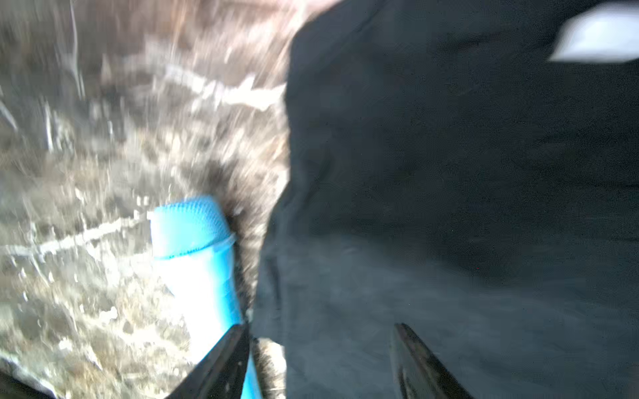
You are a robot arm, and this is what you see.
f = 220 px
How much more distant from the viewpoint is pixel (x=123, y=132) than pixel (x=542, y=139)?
about 86 millimetres

